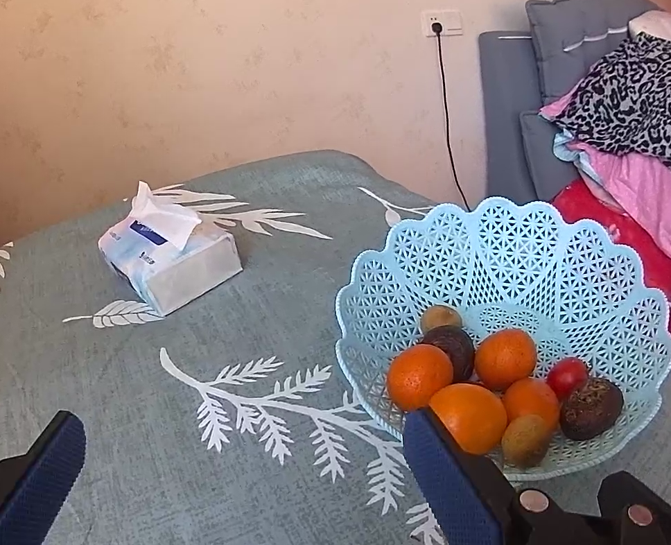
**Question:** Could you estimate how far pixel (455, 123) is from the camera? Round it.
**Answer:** ~144 cm.

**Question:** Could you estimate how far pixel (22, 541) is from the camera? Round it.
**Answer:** ~6 cm.

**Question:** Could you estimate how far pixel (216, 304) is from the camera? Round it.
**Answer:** ~35 cm.

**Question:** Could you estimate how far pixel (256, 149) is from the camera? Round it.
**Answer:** ~117 cm.

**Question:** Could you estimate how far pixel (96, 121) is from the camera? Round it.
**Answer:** ~93 cm.

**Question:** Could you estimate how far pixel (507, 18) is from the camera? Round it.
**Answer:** ~135 cm.

